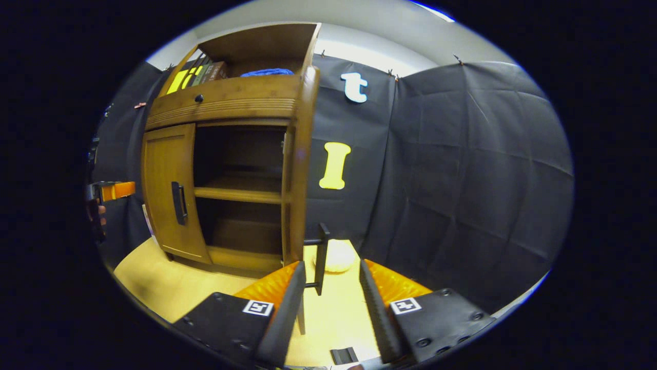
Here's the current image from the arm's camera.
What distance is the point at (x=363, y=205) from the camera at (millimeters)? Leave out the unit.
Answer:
1111
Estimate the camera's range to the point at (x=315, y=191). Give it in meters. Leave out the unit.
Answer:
0.988
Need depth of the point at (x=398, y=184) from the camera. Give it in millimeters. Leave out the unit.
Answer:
930
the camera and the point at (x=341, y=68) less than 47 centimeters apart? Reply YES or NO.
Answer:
NO
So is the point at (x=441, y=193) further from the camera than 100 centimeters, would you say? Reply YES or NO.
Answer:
NO
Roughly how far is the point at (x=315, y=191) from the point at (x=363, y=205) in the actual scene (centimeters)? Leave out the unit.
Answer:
35.6
